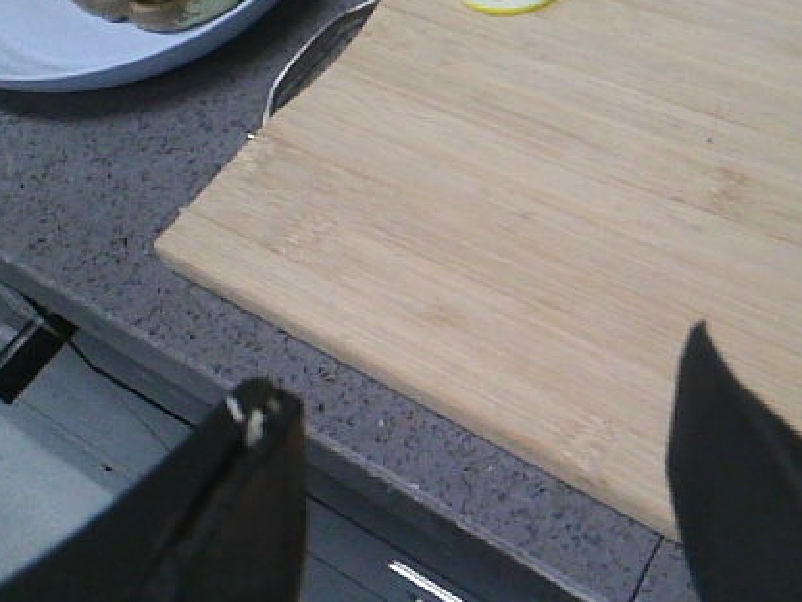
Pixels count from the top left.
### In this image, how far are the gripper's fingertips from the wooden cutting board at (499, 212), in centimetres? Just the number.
24.3

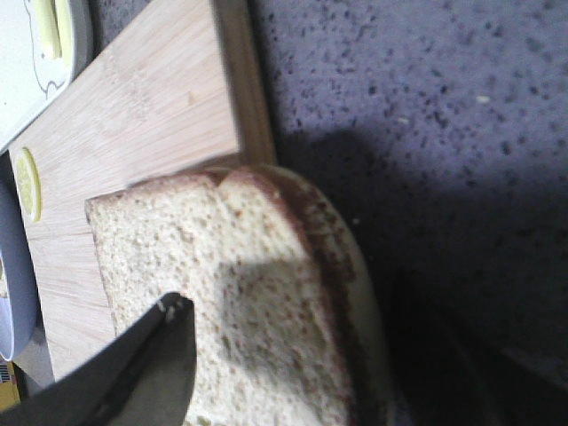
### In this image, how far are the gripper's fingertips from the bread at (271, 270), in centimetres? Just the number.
1.6

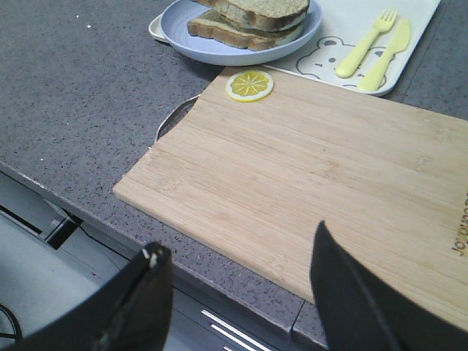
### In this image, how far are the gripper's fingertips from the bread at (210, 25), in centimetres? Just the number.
44.5

